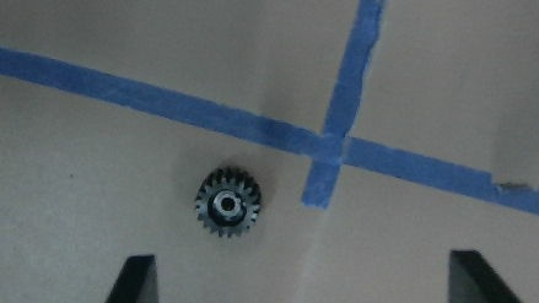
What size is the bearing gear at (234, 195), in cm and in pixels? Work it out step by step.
True size ≈ 2.3 cm
Edge pixels: (204, 226), (252, 178)
Size in the image = √((252 - 204)² + (226 - 178)²) = 68 px
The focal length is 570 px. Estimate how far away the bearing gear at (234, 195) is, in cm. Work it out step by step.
Distance from the camera = focal length × true size / size in the image = 570 × 2.3 / 68 = 19.3 cm
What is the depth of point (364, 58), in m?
0.190
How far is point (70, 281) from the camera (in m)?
0.208
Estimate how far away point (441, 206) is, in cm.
19.6
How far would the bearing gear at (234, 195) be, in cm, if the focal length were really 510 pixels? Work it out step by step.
Distance from the camera = focal length × true size / size in the image = 510 × 2.3 / 68 = 17.2 cm
